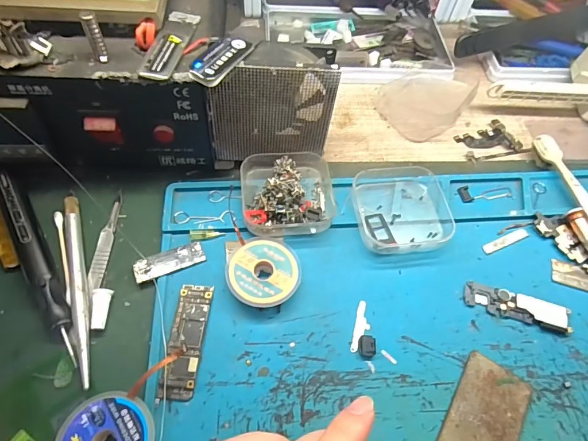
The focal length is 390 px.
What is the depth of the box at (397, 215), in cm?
27.3
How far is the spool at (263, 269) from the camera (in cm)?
24.2
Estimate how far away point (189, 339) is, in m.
0.22
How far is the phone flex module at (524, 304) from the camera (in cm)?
24.6
